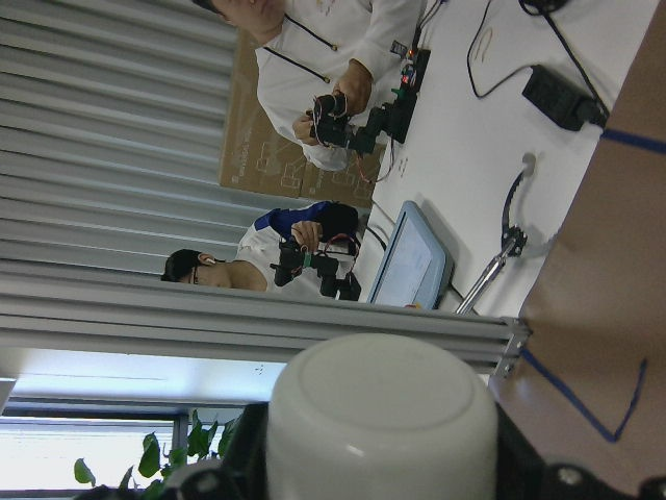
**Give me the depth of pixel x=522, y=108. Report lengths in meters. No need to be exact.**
0.72m.

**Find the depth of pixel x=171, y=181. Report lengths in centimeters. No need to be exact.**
It's about 326cm away.

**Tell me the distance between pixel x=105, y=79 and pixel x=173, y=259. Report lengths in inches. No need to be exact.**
Best guess: 81in.

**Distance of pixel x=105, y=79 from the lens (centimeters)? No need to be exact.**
The depth is 294cm.

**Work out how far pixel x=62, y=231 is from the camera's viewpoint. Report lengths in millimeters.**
Maybe 3242mm.

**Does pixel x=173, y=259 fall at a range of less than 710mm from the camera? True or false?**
False

